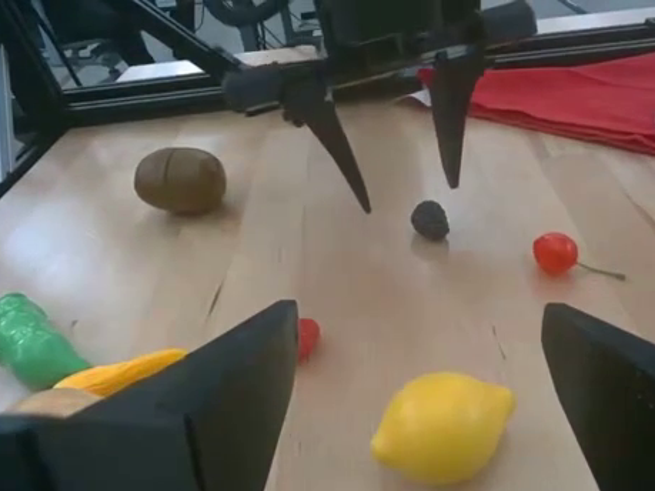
Input: If the camera's view of one object were obstructed by the other after lining them up, which would be doing the obstructing, the brown kiwi-like fruit at pixel 180,180 or the yellow toy lemon? Answer in JSON.
Output: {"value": "the yellow toy lemon"}
Input: Scanning the photo from the right edge inward, does the yellow toy lemon show up later than the brown kiwi-like fruit at pixel 180,180? Answer in JSON.
Output: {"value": "no"}
Input: If x-coordinates increased from the right edge toward the left edge, would the brown kiwi-like fruit at pixel 180,180 have a lower x-coordinate than the yellow toy lemon? Answer in JSON.
Output: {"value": "no"}
